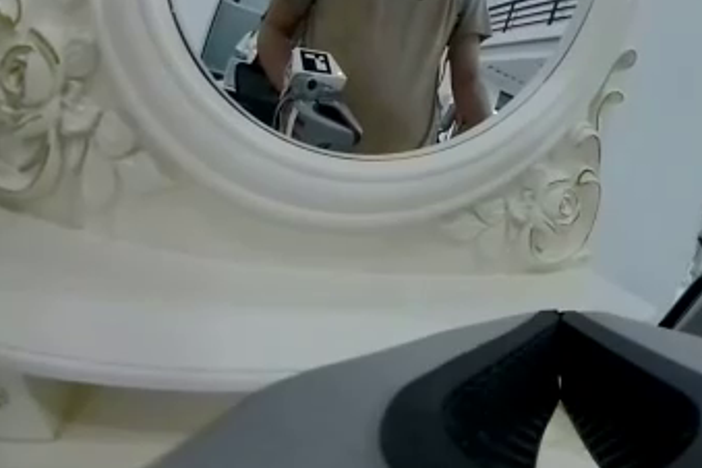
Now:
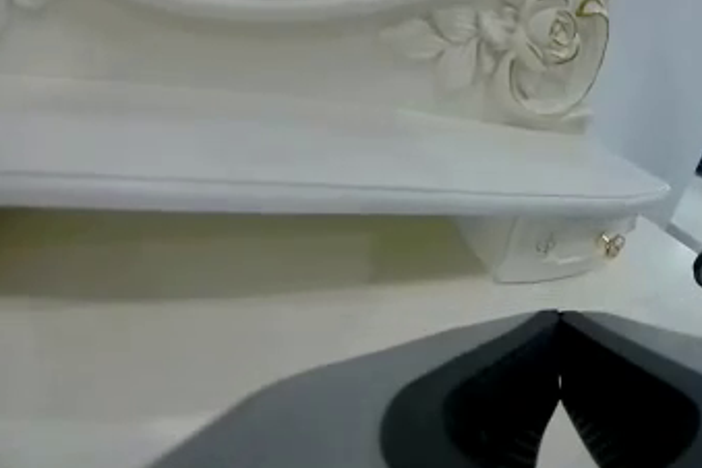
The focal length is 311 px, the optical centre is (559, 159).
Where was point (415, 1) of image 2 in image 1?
[465, 203]
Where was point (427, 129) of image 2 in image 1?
[475, 293]
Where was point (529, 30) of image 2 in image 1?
[543, 206]
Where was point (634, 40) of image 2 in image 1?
[621, 187]
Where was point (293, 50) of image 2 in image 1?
[377, 243]
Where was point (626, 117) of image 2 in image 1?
[618, 245]
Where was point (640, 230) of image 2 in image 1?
hidden
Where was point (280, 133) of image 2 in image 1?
[385, 315]
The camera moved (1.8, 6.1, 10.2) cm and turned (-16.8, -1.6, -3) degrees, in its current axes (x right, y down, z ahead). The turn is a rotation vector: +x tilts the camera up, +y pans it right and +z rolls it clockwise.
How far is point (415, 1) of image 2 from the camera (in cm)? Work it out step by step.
Same point in image 1: (465, 203)
Lens distortion: too large to triangulate
Depth by eye: about 19.1 cm
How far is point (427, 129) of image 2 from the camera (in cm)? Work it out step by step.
Same point in image 1: (475, 293)
Lens distortion: too large to triangulate
Depth by eye: about 22.1 cm
